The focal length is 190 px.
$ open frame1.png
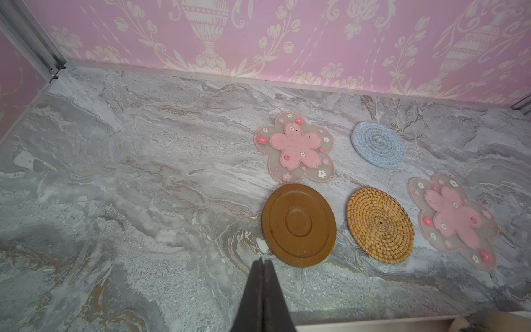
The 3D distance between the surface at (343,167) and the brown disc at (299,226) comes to 0.141 meters.
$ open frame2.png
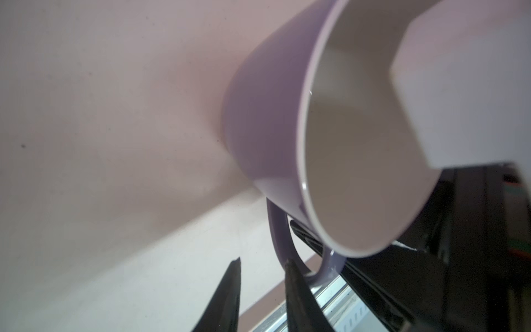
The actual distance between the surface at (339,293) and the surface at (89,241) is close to 0.262 meters.
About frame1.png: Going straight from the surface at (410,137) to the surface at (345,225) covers 0.264 meters.
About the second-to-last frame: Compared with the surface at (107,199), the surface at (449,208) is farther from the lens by 0.070 meters.
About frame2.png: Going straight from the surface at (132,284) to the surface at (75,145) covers 0.081 meters.
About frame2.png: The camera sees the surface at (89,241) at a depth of 0.098 meters.
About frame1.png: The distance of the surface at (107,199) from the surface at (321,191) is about 0.316 meters.
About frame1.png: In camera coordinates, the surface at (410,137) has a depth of 0.402 meters.
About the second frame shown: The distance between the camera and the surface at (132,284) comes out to 0.113 meters.
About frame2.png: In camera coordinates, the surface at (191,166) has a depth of 0.116 meters.
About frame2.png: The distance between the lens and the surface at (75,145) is 0.088 meters.
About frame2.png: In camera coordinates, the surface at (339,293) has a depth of 0.236 meters.
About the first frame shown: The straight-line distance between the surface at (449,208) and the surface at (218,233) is 0.391 meters.
